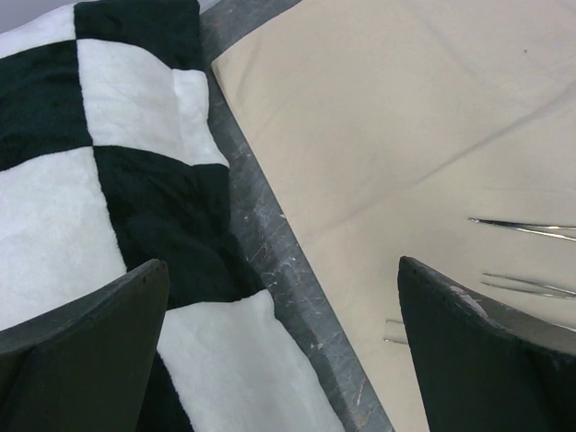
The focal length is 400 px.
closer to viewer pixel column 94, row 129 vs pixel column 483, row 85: Pixel column 94, row 129.
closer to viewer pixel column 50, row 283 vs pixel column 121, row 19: Pixel column 50, row 283.
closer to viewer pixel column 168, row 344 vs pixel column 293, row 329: Pixel column 168, row 344.
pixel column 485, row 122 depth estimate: 397 mm.
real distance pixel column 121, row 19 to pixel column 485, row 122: 395 mm.
